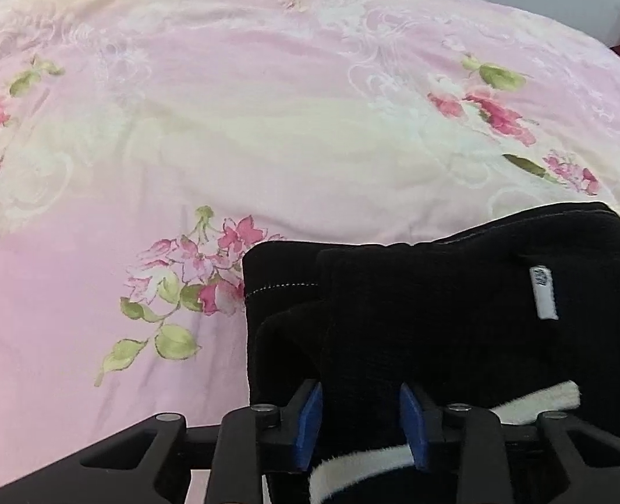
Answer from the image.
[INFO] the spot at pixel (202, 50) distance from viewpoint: 45.8 cm.
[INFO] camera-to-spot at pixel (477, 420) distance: 8.8 cm.
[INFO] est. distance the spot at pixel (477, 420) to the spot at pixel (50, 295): 29.2 cm.
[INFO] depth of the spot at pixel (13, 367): 24.0 cm.
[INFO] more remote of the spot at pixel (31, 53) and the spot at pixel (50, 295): The spot at pixel (31, 53).
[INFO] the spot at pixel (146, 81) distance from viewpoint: 42.1 cm.
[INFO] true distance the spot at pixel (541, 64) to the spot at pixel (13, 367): 66.9 cm.
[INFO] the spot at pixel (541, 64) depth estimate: 49.7 cm.
